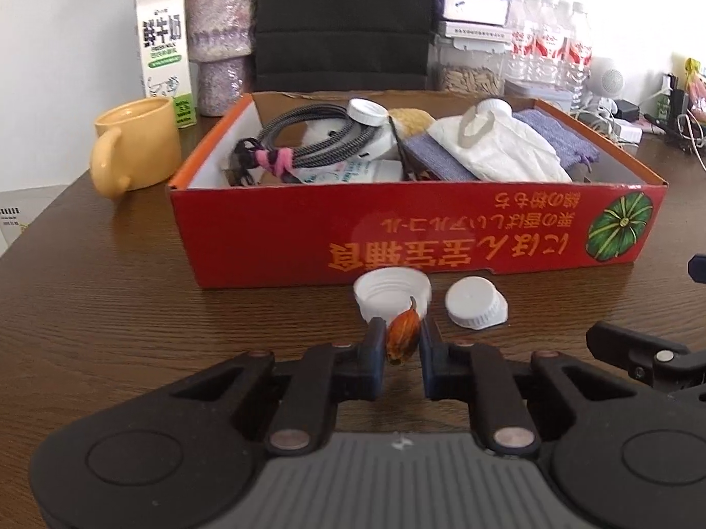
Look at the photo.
Operator: From the wrist camera view, can you tell which is longer in reality, the yellow mug or the white cap at 475,306?
Robot: yellow mug
Operator: The milk carton at 159,1 stays put; if you carried the white cloth at 512,153 there, would you move it right or left across the image?
Robot: left
Operator: In the wrist camera image, does the yellow mug need to be moved right or left to be at the white cloth at 512,153?
Robot: right
Operator: quick one: does the white cap at 475,306 move right or left to get to the yellow mug?
Robot: left
Operator: As the frame is displayed, does the milk carton at 159,1 sit down or up from the yellow mug?
Robot: up
Operator: In the image, to move the white cap at 475,306 to the white cloth at 512,153, is the direction down or up?
Robot: up
Operator: Is the milk carton at 159,1 closer to the camera or farther from it than the white cap at 475,306?
Robot: farther
Operator: The yellow mug is the target. Does the white cap at 475,306 need to go farther from the camera or closer to it to reach it? Answer with one word.
Robot: farther
